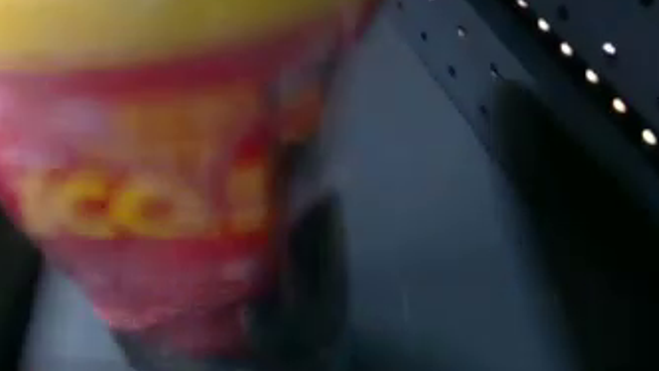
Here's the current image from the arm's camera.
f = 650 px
Relative to the camera, the surface at (437, 50) is deeper than the surface at (527, 302) by 50 millimetres.
The distance of the surface at (590, 20) from the surface at (74, 312) is about 209 millimetres.
The surface at (590, 20) has a depth from the camera of 230 millimetres.
The camera is separated from the surface at (388, 342) by 239 millimetres.
The surface at (527, 302) lies at a distance from the surface at (495, 60) of about 95 millimetres.
